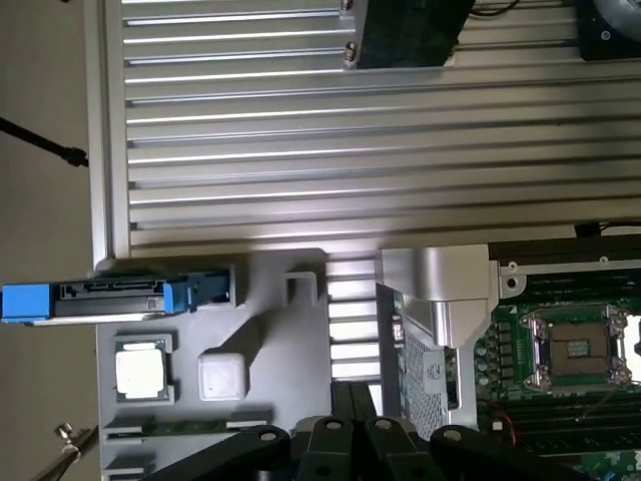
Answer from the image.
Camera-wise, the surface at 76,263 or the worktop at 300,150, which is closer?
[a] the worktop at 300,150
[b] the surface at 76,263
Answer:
[a] the worktop at 300,150
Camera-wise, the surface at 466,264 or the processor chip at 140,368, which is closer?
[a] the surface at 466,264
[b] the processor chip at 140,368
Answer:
[a] the surface at 466,264
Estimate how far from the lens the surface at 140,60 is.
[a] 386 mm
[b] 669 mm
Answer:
[a] 386 mm
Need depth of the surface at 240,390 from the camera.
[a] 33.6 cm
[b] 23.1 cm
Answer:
[b] 23.1 cm
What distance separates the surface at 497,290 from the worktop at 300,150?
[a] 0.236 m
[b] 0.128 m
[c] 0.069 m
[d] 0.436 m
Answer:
[a] 0.236 m
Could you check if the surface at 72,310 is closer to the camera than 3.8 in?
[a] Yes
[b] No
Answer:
[b] No
